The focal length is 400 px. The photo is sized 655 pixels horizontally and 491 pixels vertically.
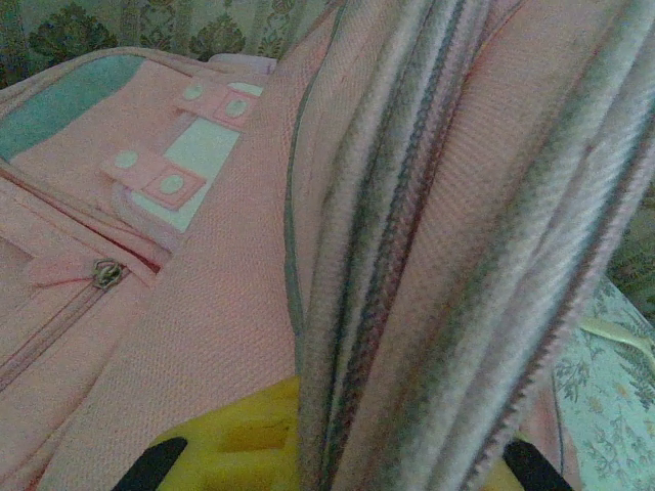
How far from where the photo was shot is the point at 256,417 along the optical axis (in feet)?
0.233

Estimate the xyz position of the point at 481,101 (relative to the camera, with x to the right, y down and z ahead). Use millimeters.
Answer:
(24, -23, 64)

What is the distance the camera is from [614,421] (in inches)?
16.04

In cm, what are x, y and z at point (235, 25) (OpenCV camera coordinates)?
(-10.4, -24.1, 43.1)

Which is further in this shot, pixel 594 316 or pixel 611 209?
pixel 594 316

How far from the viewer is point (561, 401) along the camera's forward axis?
391 mm

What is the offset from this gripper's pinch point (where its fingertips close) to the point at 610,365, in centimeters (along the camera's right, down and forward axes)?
(32.1, 10.4, 36.2)

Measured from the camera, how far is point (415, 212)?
0.210ft

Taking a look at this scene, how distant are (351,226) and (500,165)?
24mm

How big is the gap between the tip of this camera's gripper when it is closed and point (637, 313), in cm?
61.9

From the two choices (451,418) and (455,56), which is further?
(455,56)

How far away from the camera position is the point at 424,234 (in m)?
0.061

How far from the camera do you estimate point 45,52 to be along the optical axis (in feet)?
1.120

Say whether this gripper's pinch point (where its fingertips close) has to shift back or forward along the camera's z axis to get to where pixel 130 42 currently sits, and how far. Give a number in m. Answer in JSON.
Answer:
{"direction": "forward", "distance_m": 0.283}

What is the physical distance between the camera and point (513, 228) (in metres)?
0.051

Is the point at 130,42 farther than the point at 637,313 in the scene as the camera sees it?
No

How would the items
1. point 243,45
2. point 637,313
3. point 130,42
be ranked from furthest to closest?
point 637,313 > point 243,45 > point 130,42

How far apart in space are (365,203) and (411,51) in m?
0.028

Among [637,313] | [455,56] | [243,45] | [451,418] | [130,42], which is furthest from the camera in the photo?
[637,313]

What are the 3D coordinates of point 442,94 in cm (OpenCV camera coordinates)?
(1.9, -2.6, 6.7)

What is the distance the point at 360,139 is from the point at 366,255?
0.78 inches

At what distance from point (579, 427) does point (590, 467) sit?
3.5 centimetres

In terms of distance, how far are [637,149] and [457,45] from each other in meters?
0.034

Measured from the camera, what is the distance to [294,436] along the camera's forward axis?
64 millimetres

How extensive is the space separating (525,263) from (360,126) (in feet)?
0.114

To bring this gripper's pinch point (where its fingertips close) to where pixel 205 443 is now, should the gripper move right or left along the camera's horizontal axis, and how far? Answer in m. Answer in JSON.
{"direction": "left", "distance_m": 0.022}

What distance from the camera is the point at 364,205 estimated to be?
0.066 m
